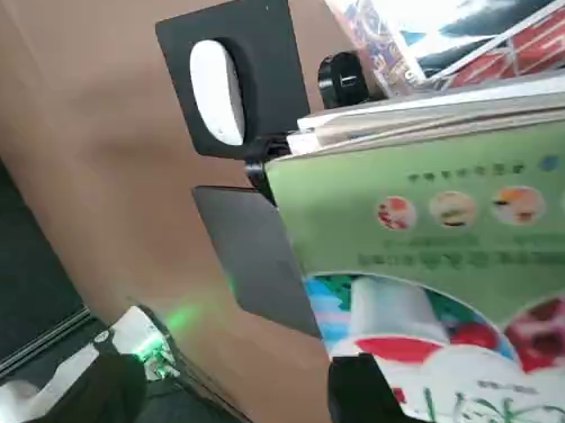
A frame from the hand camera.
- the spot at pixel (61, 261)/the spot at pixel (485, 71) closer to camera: spot at pixel (485, 71)
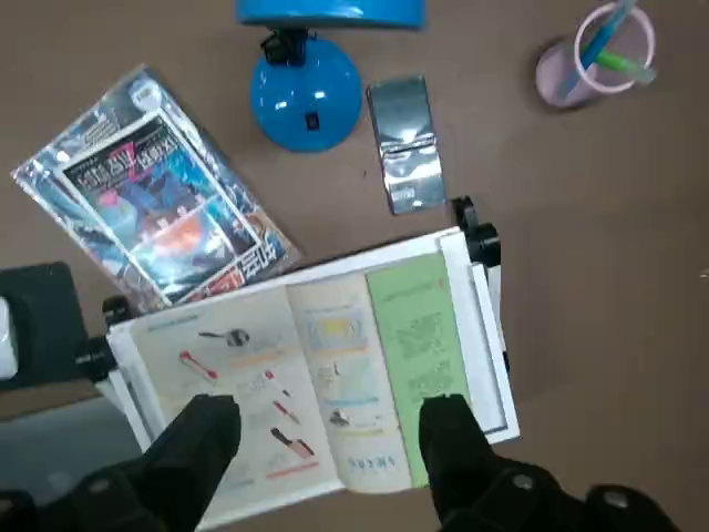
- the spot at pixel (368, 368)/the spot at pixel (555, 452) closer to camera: spot at pixel (368, 368)
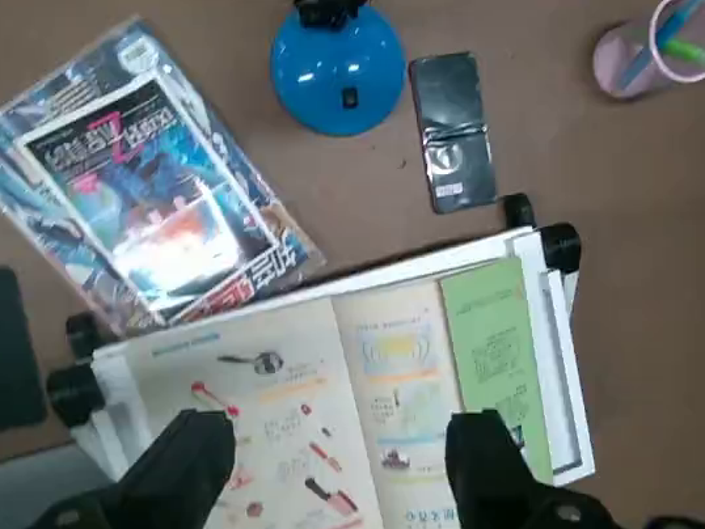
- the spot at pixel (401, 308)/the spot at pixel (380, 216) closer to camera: spot at pixel (401, 308)
